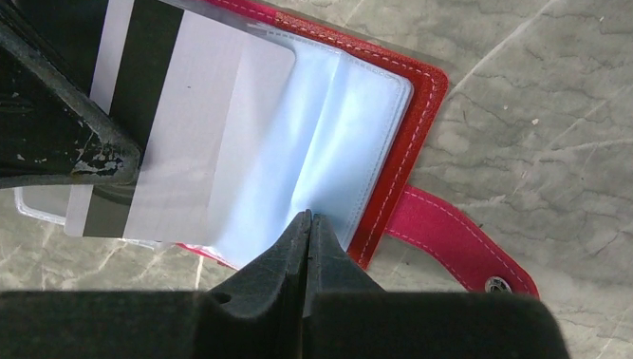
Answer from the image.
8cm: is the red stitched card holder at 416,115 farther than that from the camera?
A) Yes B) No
A
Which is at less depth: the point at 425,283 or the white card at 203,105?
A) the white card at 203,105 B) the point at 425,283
A
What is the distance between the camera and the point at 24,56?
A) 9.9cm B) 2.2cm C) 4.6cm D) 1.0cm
A
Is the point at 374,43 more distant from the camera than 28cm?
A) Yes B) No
B
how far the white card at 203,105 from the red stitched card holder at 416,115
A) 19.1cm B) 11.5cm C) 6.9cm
C
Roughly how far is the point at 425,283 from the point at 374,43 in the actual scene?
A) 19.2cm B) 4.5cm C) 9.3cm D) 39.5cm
C
